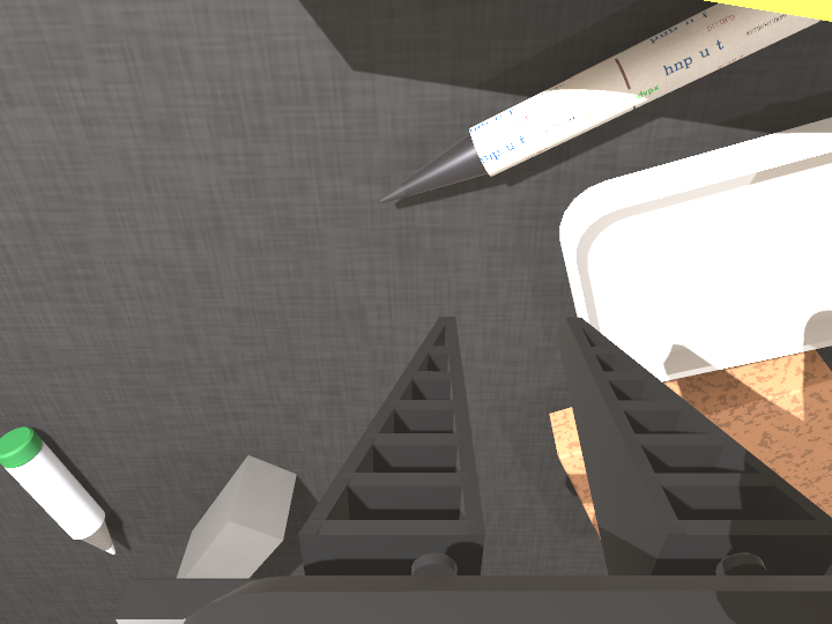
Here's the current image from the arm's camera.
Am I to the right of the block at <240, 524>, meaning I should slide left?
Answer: Yes
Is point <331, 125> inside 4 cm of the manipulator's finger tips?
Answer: No
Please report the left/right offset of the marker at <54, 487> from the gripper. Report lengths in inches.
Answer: Left: 7.0 in
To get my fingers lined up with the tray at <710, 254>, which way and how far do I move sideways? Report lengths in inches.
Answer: Right: 3.2 in
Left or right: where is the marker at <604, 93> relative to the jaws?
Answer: Right
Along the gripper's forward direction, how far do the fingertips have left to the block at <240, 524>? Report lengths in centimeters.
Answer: ~6.1 cm
